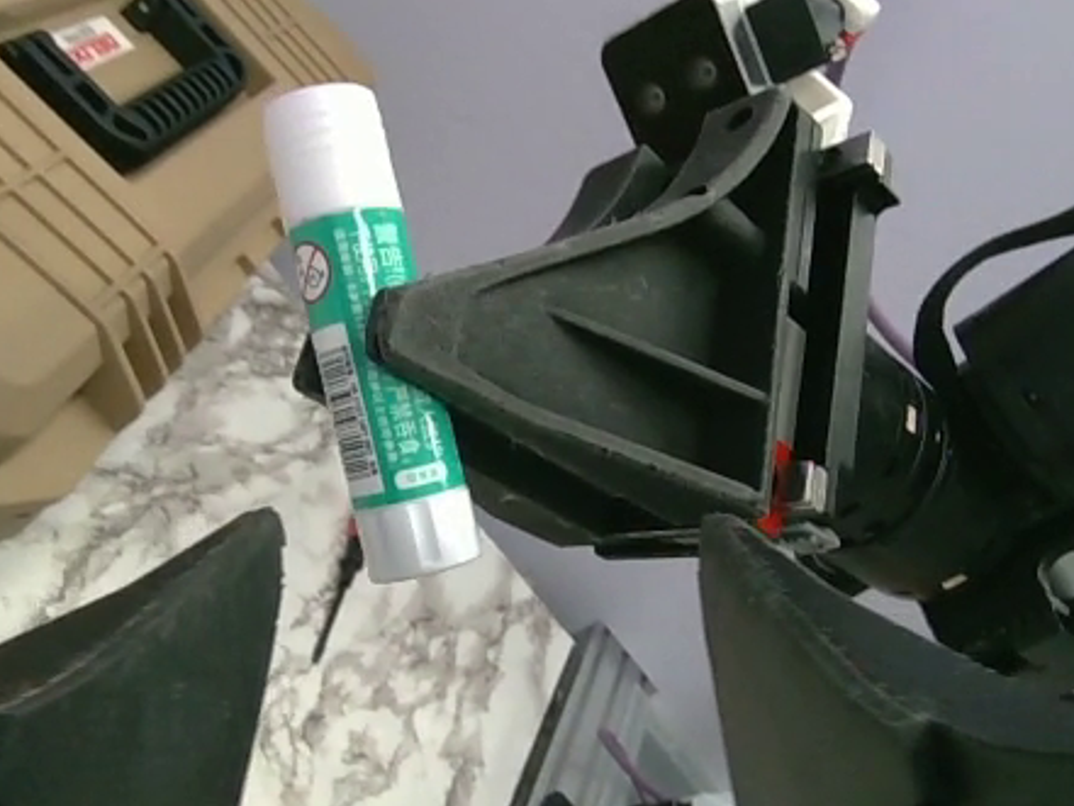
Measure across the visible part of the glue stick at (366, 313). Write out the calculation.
Actual size ≈ 7.9 cm
Edge pixels: (312, 86), (428, 574)
Apparent size = √((428 − 312)² + (574 − 86)²) = 502 px
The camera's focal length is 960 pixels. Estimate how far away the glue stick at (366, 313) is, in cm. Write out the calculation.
Depth = focal length × actual size / apparent size = 960 × 7.9 / 502 = 15.1 cm
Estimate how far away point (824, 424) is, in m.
0.195
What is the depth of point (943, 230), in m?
0.686
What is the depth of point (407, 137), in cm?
77.8
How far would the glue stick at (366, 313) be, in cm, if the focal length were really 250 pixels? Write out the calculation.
Depth = focal length × actual size / apparent size = 250 × 7.9 / 502 = 3.9 cm
